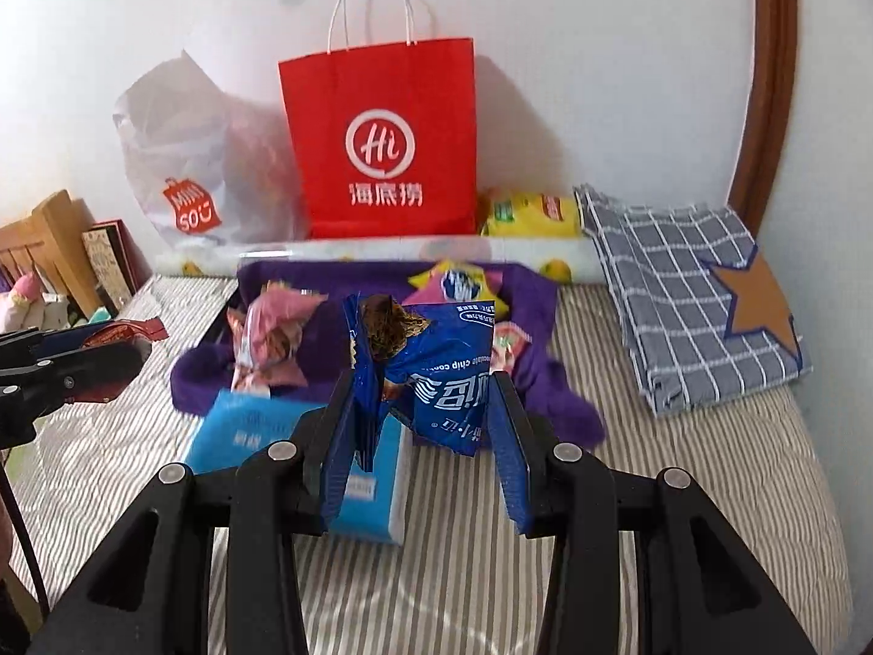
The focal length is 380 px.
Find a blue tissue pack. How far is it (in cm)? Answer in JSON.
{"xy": [239, 424], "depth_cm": 23.1}
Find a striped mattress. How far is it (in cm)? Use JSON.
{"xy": [463, 590], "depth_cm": 18.5}
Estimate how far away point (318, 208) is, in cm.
48.3
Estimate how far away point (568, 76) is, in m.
0.429
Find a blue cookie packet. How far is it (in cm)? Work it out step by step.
Position in the image: (433, 380)
Opposite edges: (353, 384), (489, 371)
Size in the image = √((489 - 353)² + (384 - 371)²) = 137 px
True size ≈ 4.0 cm
Depth = focal length · true size / size in the image = 380 · 4.0 / 137 = 11.1 cm
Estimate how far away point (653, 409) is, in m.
0.270
